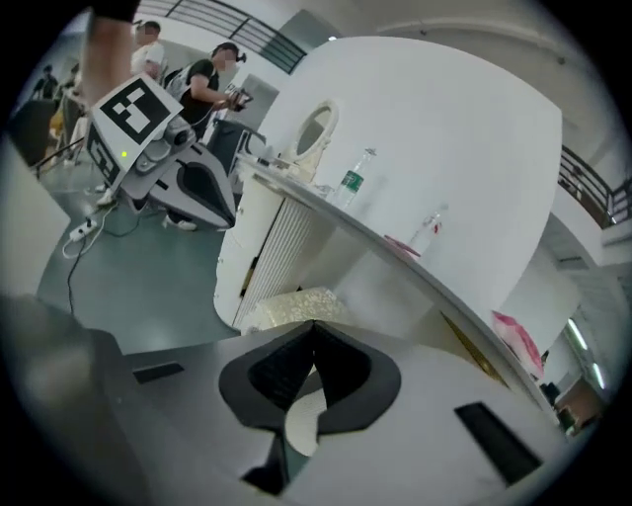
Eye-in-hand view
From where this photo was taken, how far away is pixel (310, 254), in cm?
56.7cm.

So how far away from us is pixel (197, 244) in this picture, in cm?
100.8cm.

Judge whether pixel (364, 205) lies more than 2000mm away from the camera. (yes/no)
No.

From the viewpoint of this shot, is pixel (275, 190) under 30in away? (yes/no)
Yes.

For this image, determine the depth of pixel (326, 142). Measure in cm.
106.3cm.

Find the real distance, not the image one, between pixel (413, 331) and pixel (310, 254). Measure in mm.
635mm.

